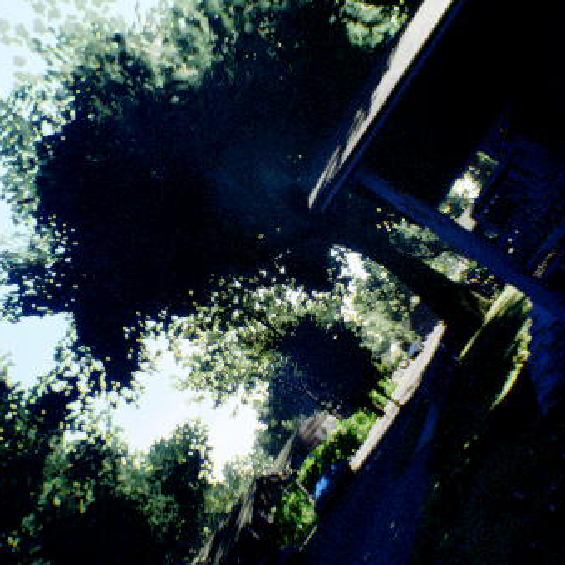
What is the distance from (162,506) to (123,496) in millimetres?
4255

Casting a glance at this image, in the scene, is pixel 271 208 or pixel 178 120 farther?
pixel 271 208

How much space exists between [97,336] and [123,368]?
8.13 ft

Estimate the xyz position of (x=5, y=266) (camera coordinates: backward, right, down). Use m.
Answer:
(-36.55, -19.03, -1.13)

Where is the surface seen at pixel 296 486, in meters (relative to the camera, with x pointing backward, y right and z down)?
(-56.94, 1.48, 21.35)

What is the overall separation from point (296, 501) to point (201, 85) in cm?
2886

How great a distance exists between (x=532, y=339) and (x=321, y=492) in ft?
83.8

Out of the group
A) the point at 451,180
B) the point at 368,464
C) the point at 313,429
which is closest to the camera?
the point at 451,180

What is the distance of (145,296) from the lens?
29197 mm

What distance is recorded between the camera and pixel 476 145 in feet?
51.5

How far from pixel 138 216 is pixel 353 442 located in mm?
35931

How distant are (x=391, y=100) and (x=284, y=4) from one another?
52.4ft

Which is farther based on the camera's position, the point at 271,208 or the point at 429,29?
the point at 271,208

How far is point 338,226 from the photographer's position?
32852mm

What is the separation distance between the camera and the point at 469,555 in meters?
8.17

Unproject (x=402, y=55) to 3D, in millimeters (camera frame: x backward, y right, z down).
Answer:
(-7200, 1659, -3131)

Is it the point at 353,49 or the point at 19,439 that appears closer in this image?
the point at 353,49

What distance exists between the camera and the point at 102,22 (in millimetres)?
25917

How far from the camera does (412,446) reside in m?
20.3

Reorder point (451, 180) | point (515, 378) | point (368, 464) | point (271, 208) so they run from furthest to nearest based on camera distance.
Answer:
1. point (271, 208)
2. point (368, 464)
3. point (451, 180)
4. point (515, 378)

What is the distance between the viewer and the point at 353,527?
20323mm

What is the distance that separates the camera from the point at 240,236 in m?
23.7

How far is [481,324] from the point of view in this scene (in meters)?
29.2
